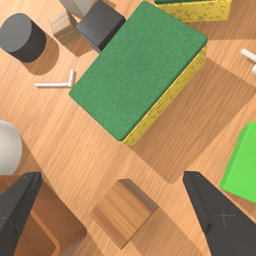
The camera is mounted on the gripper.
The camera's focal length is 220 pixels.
[request] I need the distance from the fingertips to the hex key.
[reply] 17.1 cm
[request] In the image from the wrist camera, what shift lines the gripper up on the tray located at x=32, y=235?
[reply] left by 8.7 cm, down by 13.4 cm
[request] Move the end effector until it points at the sponge located at x=140, y=72 — how far in each direction, sideways and vertical?
[reply] right by 2.3 cm, up by 2.7 cm
[request] Vertical offset of the cube located at x=123, y=211 w.r.t. gripper axis, end-effector frame.
[reply] down by 6.3 cm
